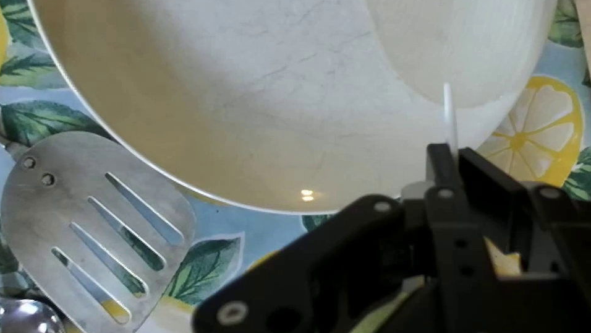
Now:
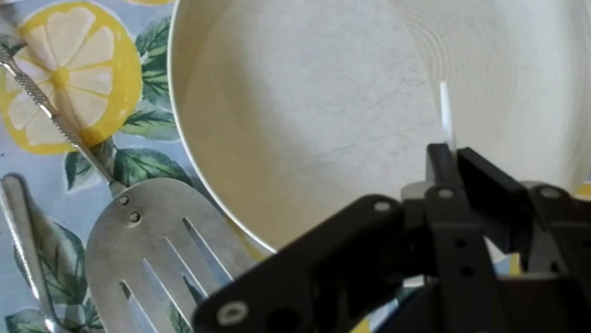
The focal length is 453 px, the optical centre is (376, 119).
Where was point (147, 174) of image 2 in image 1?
[49, 129]
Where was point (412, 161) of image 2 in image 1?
[351, 79]
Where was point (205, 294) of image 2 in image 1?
[150, 248]
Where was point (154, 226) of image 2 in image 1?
[74, 186]
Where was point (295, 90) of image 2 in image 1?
[203, 12]
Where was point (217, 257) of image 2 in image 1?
[155, 209]
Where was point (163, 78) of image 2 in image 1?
[29, 14]
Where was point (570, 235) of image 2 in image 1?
on the gripper
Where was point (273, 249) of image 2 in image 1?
[214, 196]
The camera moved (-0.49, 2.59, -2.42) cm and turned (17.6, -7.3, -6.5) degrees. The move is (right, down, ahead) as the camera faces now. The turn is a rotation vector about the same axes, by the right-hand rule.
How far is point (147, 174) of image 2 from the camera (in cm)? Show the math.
In image 1: (49, 129)
Lens distortion: small
Without the rotation = (49, 129) rotated by (-17.6, 7.3, 6.5) degrees = (112, 233)
Disparity in y = 233 - 174 = 59 px
Pixels from centre = 233 - 119 = 114 px
Depth = (focal length × move down - pixels from centre × move ahead) / disparity = (453 × 2.59 - 114 × (-2.42)) / 59 = (1173.27 - (-275.88)) / 59 = 1449.15 / 59 = 24.6 cm
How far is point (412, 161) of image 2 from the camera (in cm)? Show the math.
In image 1: (351, 79)
Lens distortion: small
Without the rotation = (351, 79) rotated by (-17.6, 7.3, 6.5) degrees = (406, 221)
Disparity in y = 221 - 161 = 60 px
Pixels from centre = 221 - 119 = 102 px
Depth = (focal length × move down - pixels from centre × move ahead) / disparity = (453 × 2.59 - 102 × (-2.42)) / 60 = (1173.27 - (-246.84)) / 60 = 1420.11 / 60 = 23.7 cm
